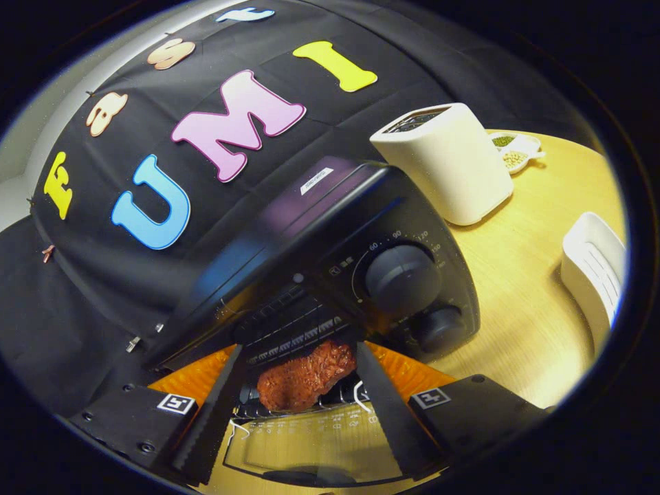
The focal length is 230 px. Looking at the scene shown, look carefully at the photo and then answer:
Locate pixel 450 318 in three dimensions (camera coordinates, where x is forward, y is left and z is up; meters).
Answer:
(0.112, -0.072, -0.046)

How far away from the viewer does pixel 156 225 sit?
0.596 meters

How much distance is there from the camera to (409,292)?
0.093 metres

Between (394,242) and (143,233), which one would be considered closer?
(394,242)

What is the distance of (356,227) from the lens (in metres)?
0.095

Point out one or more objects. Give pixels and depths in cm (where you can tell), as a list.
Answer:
- black toaster oven (331, 254): 9.8 cm
- white ribbed dish (596, 274)
- white pop-up toaster (449, 162): 20.7 cm

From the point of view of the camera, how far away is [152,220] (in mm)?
587

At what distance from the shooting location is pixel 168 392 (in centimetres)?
6.0

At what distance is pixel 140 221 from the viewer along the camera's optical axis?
0.575m

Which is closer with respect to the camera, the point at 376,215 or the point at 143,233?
the point at 376,215

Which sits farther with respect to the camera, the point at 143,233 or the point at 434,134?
the point at 143,233

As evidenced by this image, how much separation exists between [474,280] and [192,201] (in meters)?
0.738

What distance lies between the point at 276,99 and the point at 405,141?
1.752 ft

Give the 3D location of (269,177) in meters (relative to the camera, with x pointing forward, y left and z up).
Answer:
(0.619, 0.173, 0.241)

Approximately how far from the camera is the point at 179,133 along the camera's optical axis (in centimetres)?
50.6

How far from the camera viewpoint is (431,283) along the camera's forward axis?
0.304ft

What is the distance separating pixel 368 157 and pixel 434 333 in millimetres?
645

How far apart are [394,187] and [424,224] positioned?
0.024m
